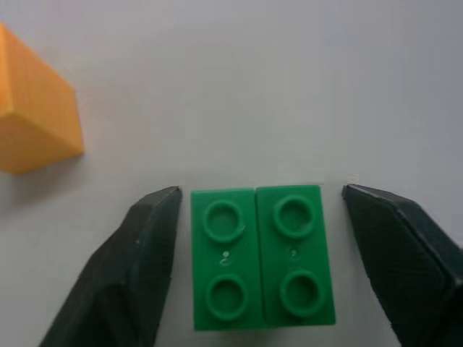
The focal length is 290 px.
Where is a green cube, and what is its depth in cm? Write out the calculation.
Location: (294, 267)
Endpoints: (286, 186), (301, 324)
Size in pixels = sqrt((301 - 286)**2 + (324 - 186)**2) = 139 px
Actual size ~ 3.6 cm
Distance from the camera = focal length * actual size / size in pixels = 290 * 3.6 / 139 = 7.5 cm
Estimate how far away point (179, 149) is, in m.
0.110
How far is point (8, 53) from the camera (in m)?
0.082
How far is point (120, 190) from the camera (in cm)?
10.6
